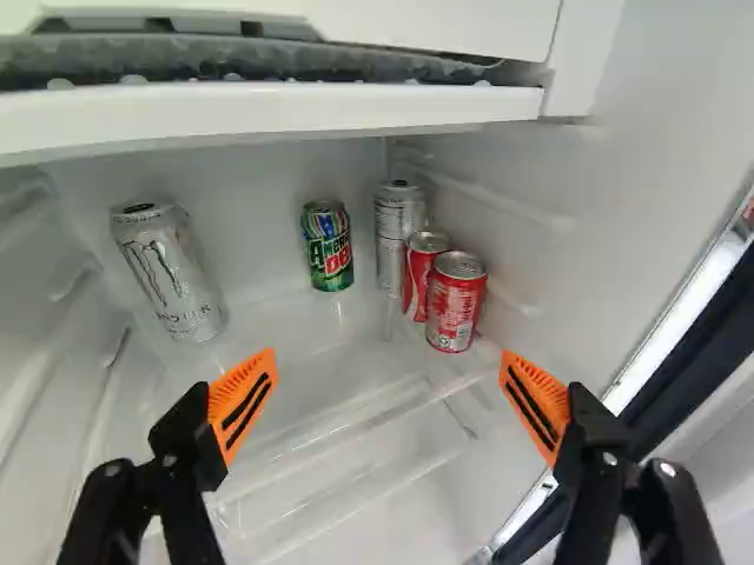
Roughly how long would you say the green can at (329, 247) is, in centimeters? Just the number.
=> 12.7
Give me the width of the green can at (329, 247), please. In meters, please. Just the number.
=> 0.058
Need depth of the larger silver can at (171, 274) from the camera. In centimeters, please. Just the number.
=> 27.6
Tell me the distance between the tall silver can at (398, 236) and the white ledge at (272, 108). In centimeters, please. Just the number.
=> 24.6
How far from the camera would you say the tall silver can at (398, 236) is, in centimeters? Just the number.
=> 34.6
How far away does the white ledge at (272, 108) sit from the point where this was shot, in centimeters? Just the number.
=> 10.6
